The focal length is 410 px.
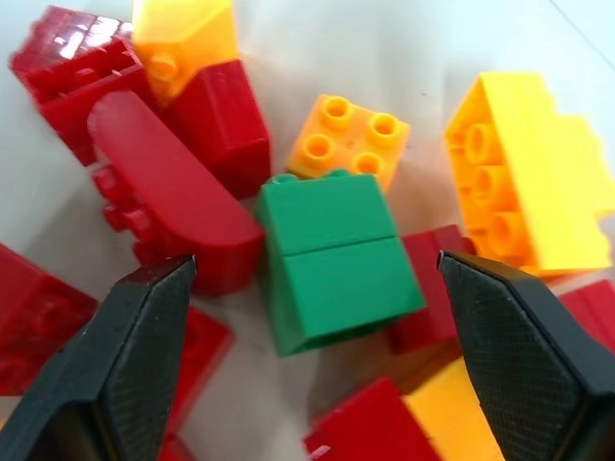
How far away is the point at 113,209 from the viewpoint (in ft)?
0.348

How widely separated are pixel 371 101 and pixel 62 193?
4.44 inches

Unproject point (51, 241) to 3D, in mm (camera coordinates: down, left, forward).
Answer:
(3, 76, 119)

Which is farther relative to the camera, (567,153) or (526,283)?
(567,153)

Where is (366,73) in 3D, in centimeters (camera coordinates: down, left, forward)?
(-6.3, -2.4, 16.3)

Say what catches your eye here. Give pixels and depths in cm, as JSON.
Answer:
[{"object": "green block", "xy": [332, 258], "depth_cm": 9.8}, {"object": "orange brick", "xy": [347, 139], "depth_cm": 12.9}]

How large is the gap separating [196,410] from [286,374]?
2.5 cm

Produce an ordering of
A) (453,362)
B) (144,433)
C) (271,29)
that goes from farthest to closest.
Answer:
(271,29), (453,362), (144,433)

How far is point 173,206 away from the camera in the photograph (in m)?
0.096

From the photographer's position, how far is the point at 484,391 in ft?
0.269

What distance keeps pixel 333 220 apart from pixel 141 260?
0.181 ft

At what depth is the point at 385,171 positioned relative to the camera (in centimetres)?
12.6

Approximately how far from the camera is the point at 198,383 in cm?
9.9

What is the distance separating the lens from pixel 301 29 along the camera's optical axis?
0.167m

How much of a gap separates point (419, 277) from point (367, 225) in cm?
2.4

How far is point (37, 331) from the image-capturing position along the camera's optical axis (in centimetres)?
9.0

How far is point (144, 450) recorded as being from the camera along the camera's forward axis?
0.215ft

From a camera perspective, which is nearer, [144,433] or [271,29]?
[144,433]
